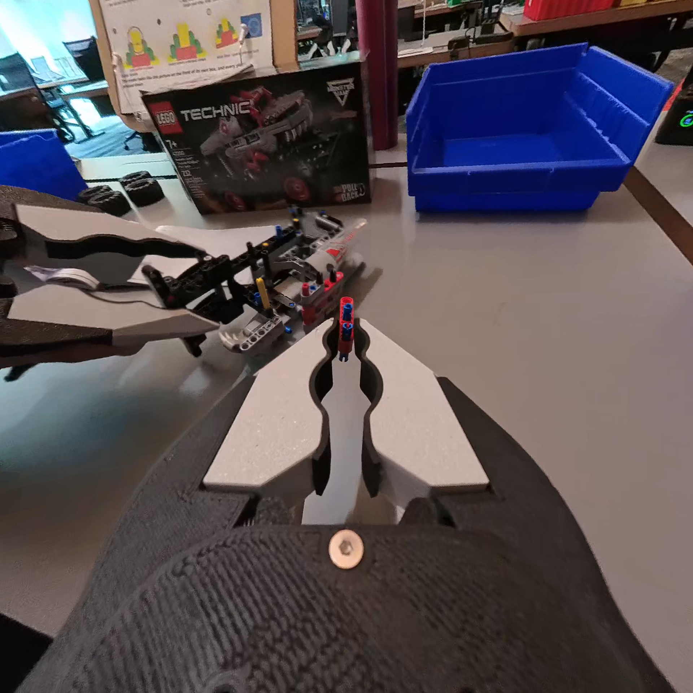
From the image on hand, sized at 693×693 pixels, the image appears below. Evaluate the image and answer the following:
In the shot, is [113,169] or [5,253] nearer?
[5,253]

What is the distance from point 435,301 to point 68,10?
652.2 cm

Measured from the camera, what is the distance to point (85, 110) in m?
4.107

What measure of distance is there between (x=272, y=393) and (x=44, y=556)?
0.194m

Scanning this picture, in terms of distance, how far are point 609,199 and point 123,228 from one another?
47.1 cm

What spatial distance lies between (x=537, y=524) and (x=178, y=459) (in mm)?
78

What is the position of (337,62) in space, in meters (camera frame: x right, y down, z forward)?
(-0.009, -0.296, 0.304)

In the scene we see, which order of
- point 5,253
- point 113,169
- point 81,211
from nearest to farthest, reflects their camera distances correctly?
1. point 5,253
2. point 81,211
3. point 113,169

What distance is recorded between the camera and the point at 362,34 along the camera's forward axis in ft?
1.411

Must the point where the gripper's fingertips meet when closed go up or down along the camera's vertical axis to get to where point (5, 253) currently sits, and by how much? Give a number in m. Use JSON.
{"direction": "up", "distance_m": 0.037}

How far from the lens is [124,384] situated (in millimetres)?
238

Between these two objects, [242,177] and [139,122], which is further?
[139,122]

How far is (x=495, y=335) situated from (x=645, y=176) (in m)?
0.336

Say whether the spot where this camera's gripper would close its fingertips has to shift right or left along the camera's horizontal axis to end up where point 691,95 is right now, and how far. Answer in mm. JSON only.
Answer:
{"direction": "right", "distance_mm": 432}

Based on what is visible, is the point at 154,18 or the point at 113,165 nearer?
the point at 154,18

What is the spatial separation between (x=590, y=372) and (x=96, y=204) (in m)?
0.664

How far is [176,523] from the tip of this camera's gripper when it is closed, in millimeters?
113

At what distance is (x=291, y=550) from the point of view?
4.9 cm

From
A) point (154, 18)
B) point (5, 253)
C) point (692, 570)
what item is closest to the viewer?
point (692, 570)

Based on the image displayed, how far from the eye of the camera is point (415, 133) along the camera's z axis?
330 mm

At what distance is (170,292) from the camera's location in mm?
191

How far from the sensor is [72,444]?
0.679 feet

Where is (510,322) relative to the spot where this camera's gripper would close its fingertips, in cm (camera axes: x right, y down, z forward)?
(12.9, -0.4, 7.6)

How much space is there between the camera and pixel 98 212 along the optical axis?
0.630ft

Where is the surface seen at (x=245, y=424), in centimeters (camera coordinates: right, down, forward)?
(-2.7, 2.1, 7.7)

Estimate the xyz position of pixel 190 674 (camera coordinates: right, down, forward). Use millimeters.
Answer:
(-20, 42, 38)

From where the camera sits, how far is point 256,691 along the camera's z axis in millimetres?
37
